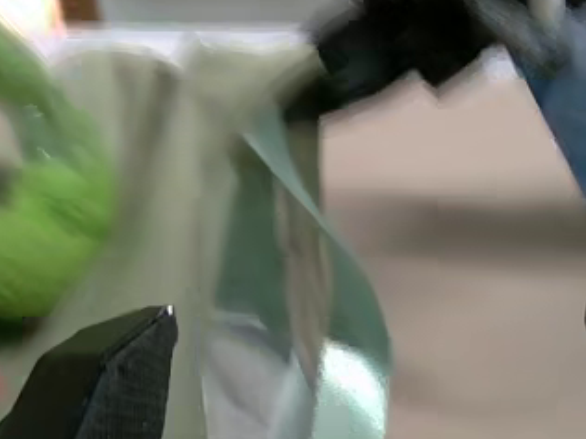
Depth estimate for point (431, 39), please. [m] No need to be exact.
0.29 m
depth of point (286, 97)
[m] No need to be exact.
0.25 m
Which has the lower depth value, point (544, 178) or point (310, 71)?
point (310, 71)
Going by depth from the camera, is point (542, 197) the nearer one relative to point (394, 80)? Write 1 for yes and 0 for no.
0
